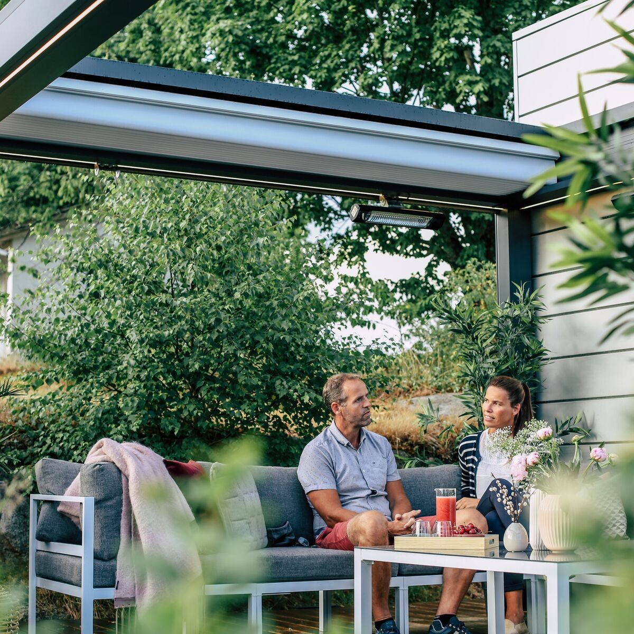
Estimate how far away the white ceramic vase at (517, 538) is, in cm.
330.1
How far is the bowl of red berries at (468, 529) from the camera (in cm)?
334.6
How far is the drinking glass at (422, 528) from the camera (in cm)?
345.3
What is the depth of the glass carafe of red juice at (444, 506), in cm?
349.0
